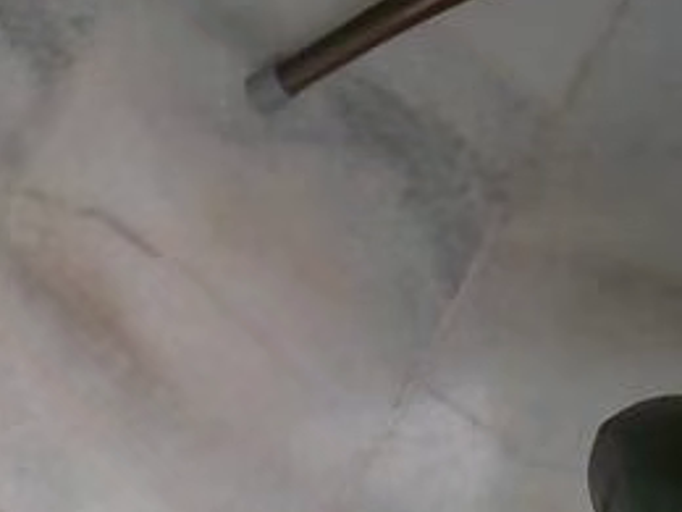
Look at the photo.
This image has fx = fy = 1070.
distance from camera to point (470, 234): 65.8 cm.
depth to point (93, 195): 64.4 cm.
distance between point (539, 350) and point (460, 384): 5.0 cm.
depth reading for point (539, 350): 64.9 cm.
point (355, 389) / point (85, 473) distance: 16.7 cm.
